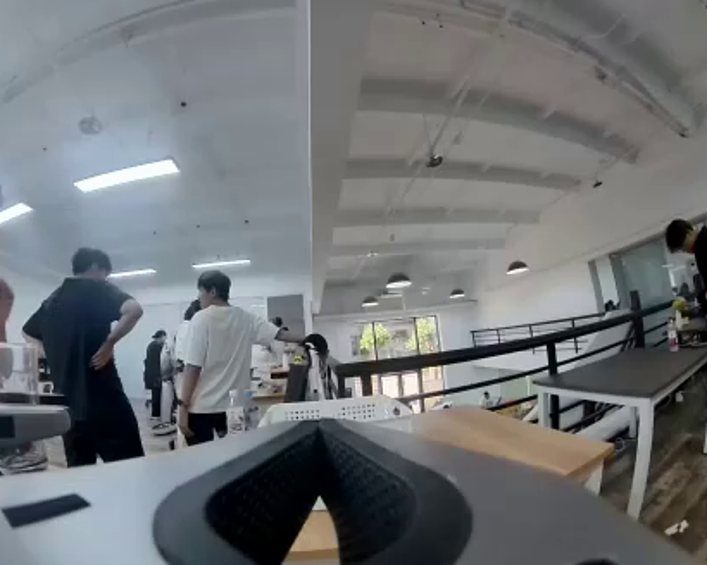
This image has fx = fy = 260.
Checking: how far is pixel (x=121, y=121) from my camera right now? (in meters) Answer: I'd say 1.939 meters.
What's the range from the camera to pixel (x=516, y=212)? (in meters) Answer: 5.801 meters or so.
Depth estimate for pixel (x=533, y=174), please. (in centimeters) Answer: 443.4 centimeters or so.
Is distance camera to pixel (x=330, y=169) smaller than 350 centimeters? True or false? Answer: True
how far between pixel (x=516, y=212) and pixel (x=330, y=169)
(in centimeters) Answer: About 603.0 centimeters, straight-line.
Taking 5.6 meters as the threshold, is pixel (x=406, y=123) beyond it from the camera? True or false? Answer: False
